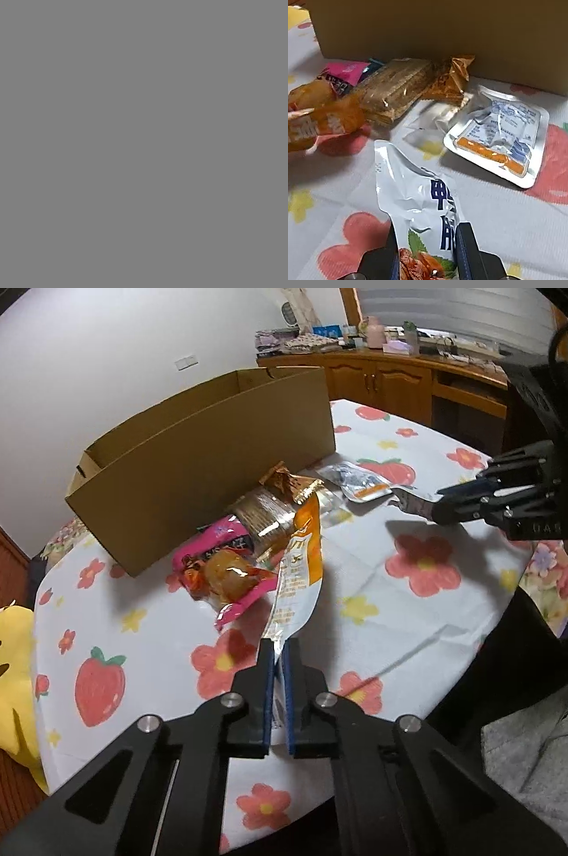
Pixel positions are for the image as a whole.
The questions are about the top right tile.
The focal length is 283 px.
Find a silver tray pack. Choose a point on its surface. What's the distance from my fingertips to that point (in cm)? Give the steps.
Where the fingertips would meet: at (432, 233), depth: about 12.9 cm
Silver tray pack: at (500, 136), depth: about 19.1 cm
Forward = object depth - fingertip depth = 19.1 - 12.9 = 6.2 cm
Right of the fingertips: about 4.7 cm
Down from the fingertips: about -5.0 cm
Total distance = sqrt(forward^2 + right^2 + down^2) = sqrt(6.2^2 + 4.7^2 + (-5.0)^2) = 9.2 cm
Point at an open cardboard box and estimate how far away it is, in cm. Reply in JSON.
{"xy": [447, 12], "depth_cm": 22.9}
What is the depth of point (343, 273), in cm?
14.4
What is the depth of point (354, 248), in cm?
15.5
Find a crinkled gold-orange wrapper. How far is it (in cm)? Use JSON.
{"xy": [452, 77], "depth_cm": 22.5}
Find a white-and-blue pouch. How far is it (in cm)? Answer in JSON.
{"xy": [424, 205], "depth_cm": 11.8}
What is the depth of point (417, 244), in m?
0.11
